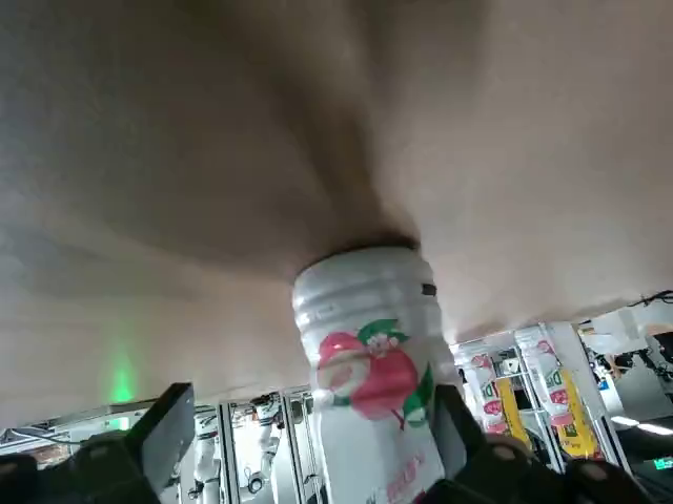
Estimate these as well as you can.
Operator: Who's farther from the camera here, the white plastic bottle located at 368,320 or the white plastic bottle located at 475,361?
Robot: white plastic bottle located at 475,361
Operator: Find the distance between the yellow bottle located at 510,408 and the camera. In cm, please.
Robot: 92.2
